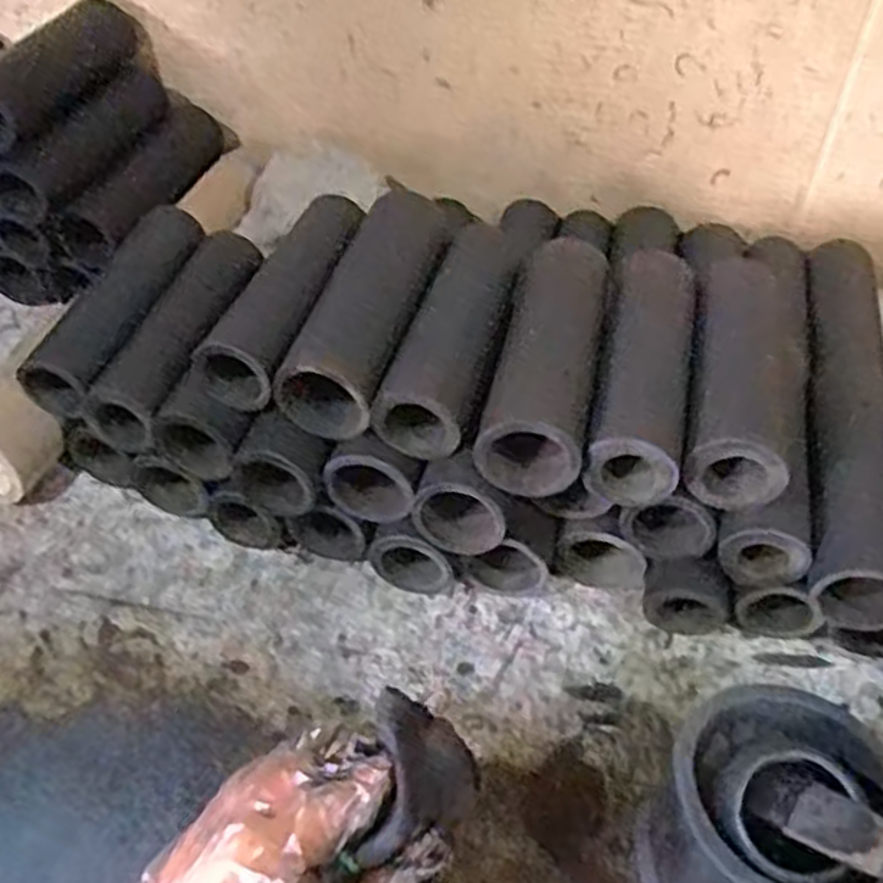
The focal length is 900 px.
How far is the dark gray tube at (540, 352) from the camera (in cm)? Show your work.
Edges: (585, 241), (516, 495)
Physical span ≈ 16.0 cm
Span in pixels = √((585 − 516)² + (495 − 241)²) = 263 px
Distance from the camera = focal length × physical span ÷ span in pixels = 900 × 16.0 ÷ 263 = 54.8 cm
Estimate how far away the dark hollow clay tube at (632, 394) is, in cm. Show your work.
Edges: (666, 251), (626, 506)
Physical span ≈ 15.6 cm
Span in pixels = √((666 − 626)² + (506 − 251)²) = 258 px
Distance from the camera = focal length × physical span ÷ span in pixels = 900 × 15.6 ÷ 258 = 54.4 cm
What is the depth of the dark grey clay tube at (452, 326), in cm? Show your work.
Edges: (502, 230), (404, 453)
Physical span ≈ 15.0 cm
Span in pixels = √((502 − 404)² + (453 − 230)²) = 244 px
Distance from the camera = focal length × physical span ÷ span in pixels = 900 × 15.0 ÷ 244 = 55.3 cm
